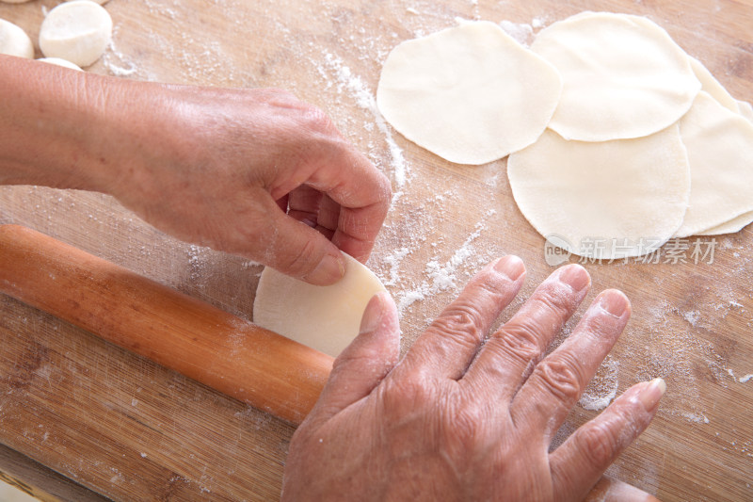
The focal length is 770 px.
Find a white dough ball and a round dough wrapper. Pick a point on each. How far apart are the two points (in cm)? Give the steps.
White dough ball: pixel (59, 63), depth ≈ 39.3 cm
Round dough wrapper: pixel (603, 192), depth ≈ 37.7 cm
Offset in the image plane ≈ 28.2 cm
Depth offset = 39.3 - 37.7 = 1.6 cm
Total distance = √(offset in the image plane² + depth offset²) = √(28.2² + 1.6²) = 28.2 cm
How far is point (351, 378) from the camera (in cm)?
30.5
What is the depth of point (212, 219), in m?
0.303
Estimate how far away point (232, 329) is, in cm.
34.3
